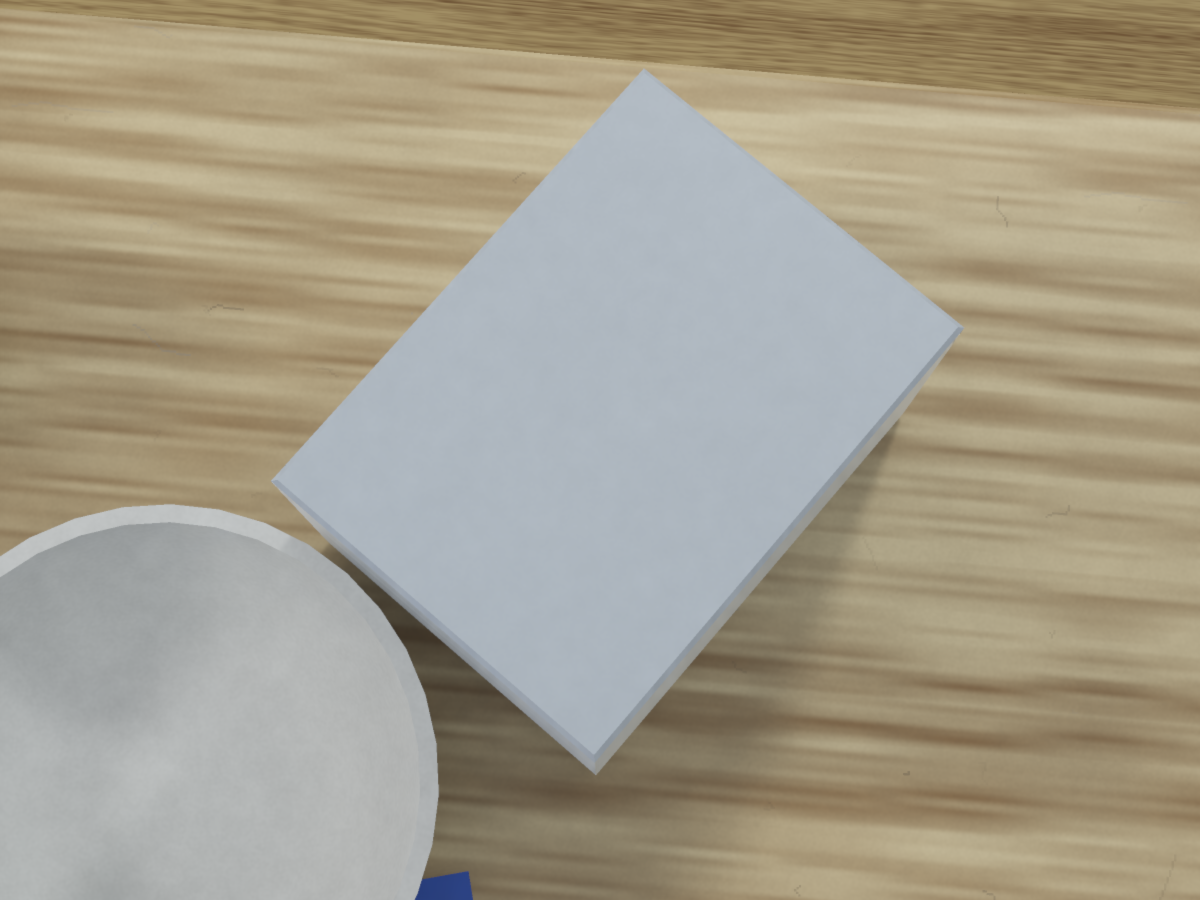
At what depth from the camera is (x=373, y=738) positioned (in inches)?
13.47

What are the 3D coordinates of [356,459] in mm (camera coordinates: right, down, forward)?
(-36, 1, 298)

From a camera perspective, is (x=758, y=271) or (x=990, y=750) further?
(x=990, y=750)

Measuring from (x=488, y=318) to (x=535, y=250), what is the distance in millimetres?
13

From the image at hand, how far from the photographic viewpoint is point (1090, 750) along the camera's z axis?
354 mm

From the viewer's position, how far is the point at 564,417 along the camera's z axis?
0.982 ft

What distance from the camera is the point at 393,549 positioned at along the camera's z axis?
29.5cm

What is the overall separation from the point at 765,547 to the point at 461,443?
48mm

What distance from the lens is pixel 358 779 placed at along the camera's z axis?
34.5 centimetres

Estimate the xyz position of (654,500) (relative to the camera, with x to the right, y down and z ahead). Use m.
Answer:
(0.008, 0.008, 0.297)

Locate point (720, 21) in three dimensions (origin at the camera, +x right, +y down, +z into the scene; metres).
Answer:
(0.078, -0.278, 1.292)

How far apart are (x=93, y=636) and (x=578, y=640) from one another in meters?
0.102

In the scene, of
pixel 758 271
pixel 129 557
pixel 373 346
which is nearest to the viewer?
pixel 758 271

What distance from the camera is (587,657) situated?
0.959 ft

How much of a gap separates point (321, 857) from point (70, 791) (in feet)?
0.151

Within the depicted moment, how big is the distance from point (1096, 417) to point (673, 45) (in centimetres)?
95.9

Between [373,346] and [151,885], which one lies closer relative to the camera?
[151,885]

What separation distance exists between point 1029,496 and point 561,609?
0.110 m

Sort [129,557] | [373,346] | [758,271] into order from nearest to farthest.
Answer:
[758,271], [129,557], [373,346]

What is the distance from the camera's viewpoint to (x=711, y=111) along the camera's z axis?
37.7cm

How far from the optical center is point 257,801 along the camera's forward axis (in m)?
0.348

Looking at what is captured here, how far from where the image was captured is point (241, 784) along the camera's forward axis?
34.8cm
